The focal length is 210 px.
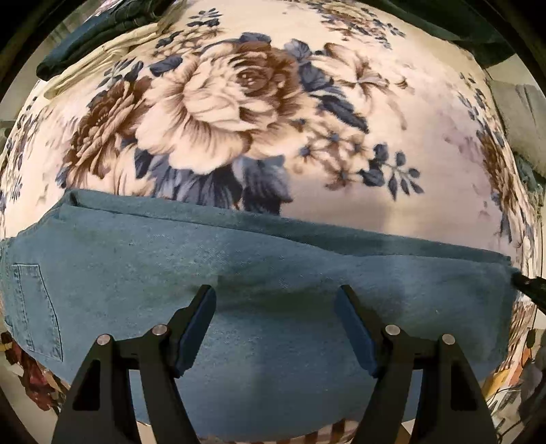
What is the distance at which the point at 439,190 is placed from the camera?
17.0 centimetres

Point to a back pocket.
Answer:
(34, 307)

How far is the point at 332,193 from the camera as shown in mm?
165

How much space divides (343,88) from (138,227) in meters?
0.25

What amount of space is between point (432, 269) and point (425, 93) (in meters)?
0.24

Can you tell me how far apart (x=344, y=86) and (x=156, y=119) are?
0.21m

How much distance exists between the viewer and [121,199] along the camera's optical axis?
0.16 meters

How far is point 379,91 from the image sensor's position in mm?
182

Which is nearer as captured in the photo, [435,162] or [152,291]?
[152,291]

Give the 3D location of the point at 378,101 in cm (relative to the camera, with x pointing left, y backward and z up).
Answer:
(-11.9, -18.0, 14.6)

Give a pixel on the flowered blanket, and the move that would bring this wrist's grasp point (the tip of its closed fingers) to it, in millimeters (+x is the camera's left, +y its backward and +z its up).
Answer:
[222,113], offset (50, -43, 148)

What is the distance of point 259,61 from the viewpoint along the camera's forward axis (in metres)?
0.18

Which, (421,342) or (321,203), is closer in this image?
(421,342)

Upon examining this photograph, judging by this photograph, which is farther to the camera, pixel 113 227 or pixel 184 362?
pixel 113 227

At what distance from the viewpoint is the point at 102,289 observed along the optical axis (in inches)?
5.07

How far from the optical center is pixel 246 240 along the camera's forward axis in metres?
0.14

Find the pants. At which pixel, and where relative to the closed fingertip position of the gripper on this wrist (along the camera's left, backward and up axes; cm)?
(239, 273), offset (2.4, -0.9, 0.5)

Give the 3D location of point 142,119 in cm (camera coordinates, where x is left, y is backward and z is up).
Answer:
(14.7, -17.2, 12.3)

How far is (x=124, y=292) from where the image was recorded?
0.13 meters

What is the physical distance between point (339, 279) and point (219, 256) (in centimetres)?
8.7
